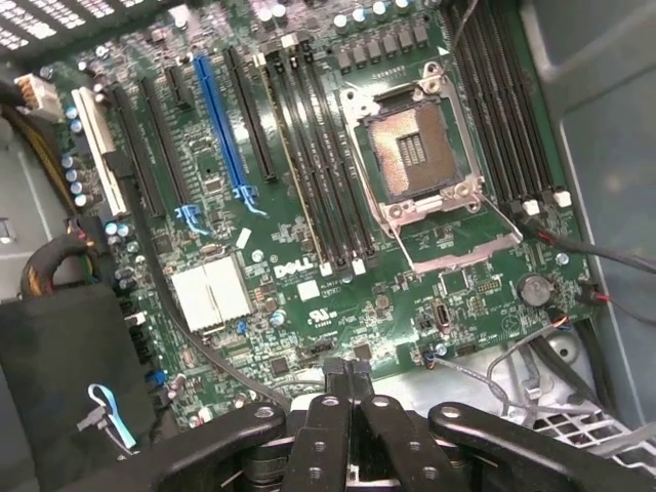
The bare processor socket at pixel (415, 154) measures 4.8 cm across.
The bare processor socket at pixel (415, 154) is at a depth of 26.8 cm.
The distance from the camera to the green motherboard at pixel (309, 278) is 27.8 cm.
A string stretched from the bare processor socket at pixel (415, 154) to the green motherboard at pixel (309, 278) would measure 11.0 cm.
